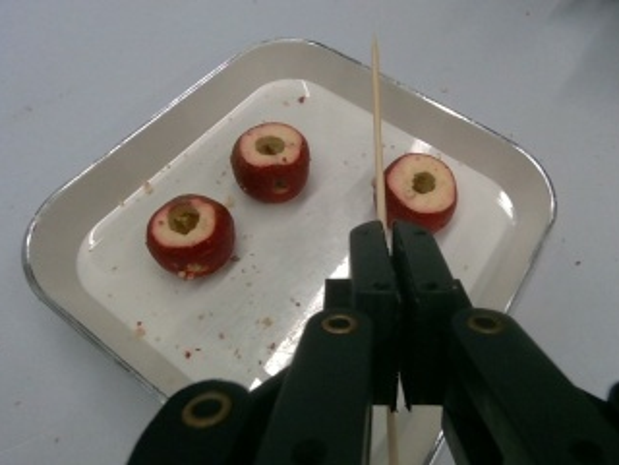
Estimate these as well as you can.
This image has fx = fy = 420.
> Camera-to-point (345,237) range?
16.2cm
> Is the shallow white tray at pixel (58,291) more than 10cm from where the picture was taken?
yes
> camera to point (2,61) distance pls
21.6cm
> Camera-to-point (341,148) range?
18.4cm
